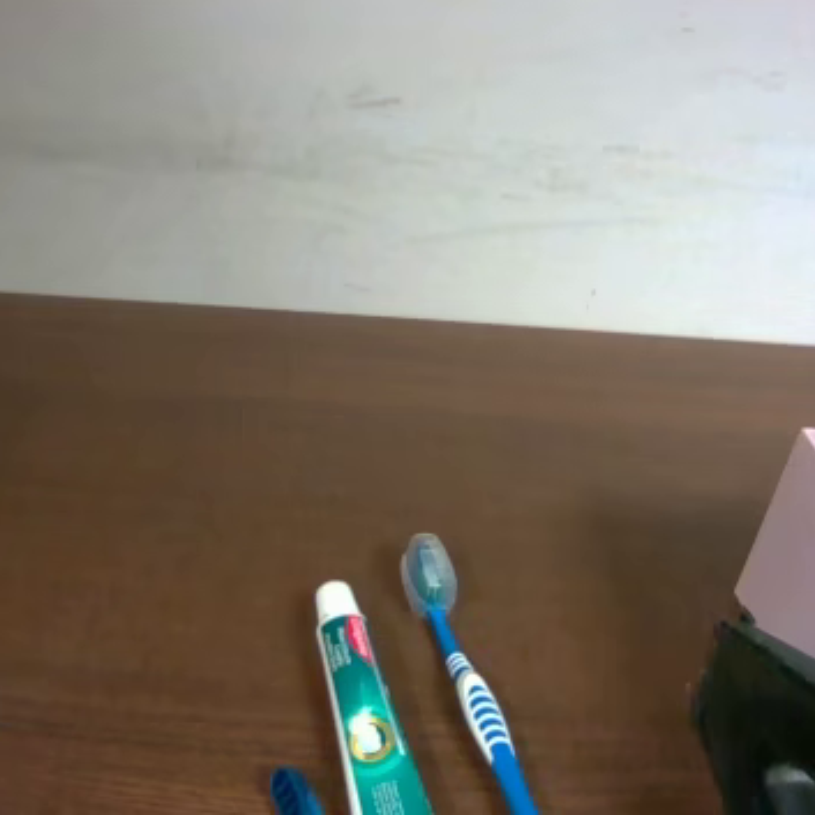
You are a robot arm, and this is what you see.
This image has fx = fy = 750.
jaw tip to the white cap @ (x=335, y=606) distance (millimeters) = 219
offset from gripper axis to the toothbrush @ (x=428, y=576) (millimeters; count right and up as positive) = 37, -141
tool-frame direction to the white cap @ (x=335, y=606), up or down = down
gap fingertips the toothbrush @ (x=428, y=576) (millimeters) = 241
